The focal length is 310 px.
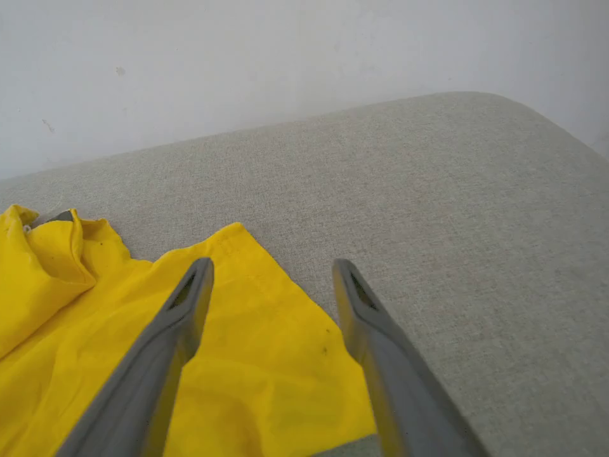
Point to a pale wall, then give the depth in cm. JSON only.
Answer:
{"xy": [186, 63], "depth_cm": 35.0}

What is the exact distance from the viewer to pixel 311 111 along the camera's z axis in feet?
1.406

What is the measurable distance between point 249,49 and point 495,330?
14.10 inches

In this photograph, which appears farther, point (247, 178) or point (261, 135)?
point (261, 135)

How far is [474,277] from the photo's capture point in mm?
175

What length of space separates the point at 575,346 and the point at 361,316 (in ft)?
0.430

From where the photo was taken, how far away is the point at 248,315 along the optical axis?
6.19 inches

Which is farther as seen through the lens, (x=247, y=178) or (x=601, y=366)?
(x=247, y=178)

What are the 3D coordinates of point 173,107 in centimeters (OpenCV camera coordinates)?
(-16.8, -15.5, 38.6)

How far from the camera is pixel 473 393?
0.137 meters

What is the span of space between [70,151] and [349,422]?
472mm

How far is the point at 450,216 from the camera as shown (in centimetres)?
20.6

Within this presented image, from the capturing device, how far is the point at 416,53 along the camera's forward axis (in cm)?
39.8

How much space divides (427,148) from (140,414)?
26.2 cm

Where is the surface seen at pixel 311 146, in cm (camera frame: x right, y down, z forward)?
(0.5, -7.1, 27.4)

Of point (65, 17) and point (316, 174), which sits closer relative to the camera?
point (316, 174)

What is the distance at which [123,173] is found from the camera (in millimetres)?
268

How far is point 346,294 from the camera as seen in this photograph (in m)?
0.093
